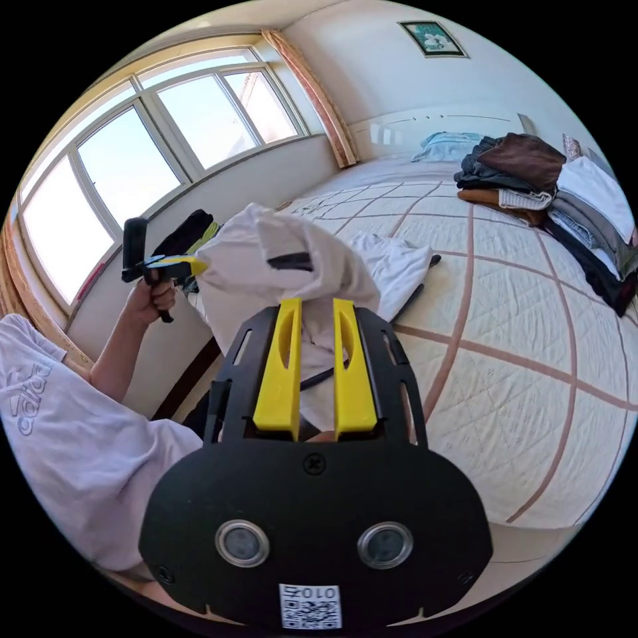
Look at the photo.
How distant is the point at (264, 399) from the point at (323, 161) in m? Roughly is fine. About 2.3 metres
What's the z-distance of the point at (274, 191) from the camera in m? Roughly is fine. About 1.4 metres
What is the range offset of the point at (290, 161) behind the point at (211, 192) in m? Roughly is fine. About 0.3 metres
